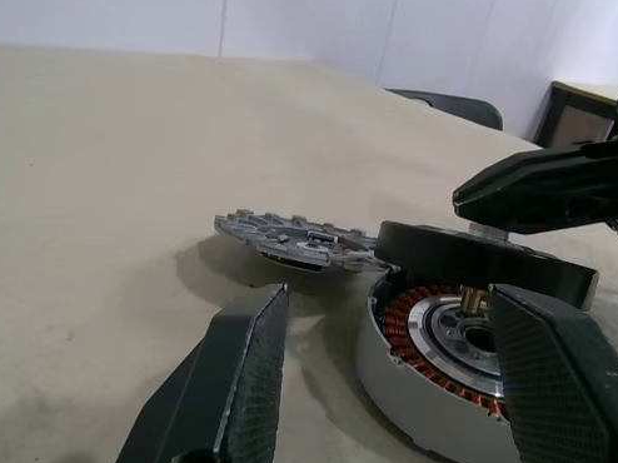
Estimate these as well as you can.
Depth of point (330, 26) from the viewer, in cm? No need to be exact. 85 cm
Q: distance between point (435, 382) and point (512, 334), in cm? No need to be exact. 6 cm
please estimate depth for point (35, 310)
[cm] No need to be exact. 18 cm
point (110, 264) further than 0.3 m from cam No
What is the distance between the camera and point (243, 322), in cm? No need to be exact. 8 cm
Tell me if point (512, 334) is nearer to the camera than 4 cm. No
